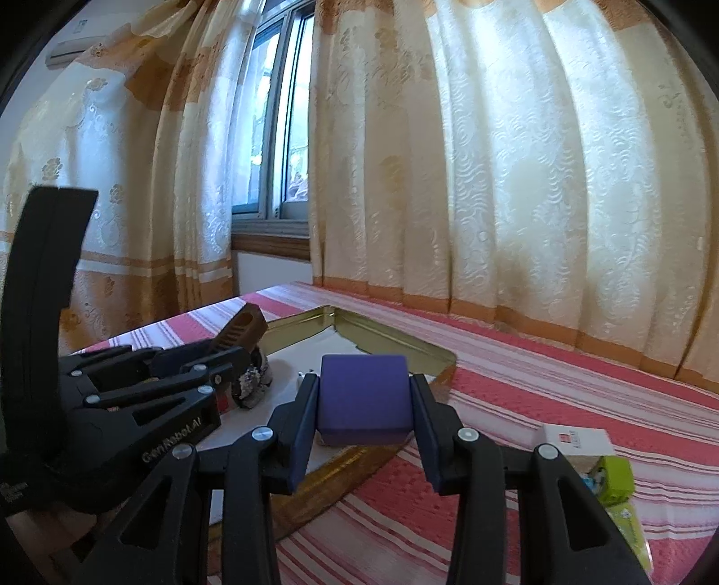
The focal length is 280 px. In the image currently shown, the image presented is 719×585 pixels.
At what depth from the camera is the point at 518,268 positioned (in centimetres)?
41.2

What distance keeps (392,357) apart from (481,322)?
0.393 m

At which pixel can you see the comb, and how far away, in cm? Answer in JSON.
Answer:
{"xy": [240, 330], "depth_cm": 18.0}

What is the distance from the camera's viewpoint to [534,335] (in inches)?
16.12

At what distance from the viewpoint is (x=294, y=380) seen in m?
0.282

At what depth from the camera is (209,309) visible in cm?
47.7

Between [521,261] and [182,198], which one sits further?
[182,198]

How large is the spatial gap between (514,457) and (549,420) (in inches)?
9.19

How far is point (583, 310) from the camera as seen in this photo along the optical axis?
35.5 cm

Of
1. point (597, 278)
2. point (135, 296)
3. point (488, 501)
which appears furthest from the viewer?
point (135, 296)

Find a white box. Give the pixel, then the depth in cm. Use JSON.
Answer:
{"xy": [577, 439], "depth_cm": 16.5}

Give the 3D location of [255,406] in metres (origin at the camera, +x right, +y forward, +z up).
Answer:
(-0.102, 0.236, -0.091)

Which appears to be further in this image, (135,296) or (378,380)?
(135,296)

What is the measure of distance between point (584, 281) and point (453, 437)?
43.1cm

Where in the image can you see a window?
[287,134]

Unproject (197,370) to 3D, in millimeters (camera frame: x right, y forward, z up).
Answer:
(-84, 120, -30)

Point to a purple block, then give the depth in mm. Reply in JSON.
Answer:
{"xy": [365, 398], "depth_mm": 108}

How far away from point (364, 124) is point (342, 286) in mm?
354

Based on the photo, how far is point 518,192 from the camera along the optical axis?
1.252ft

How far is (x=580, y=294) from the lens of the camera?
343 mm

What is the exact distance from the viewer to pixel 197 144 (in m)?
0.682
